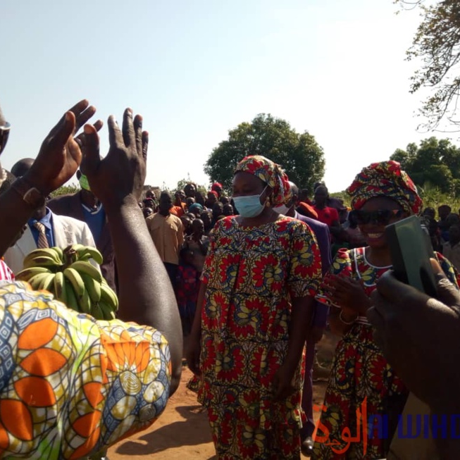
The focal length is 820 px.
Operator: How long is the patterned head tie located at (385,187) please?
Robot: About 0.26 m.
Operator: What's the length of the vector from the woman wearing sunglasses located at (353,324) to the patterned head tie located at (385,187)?
Robot: About 0.56 m.
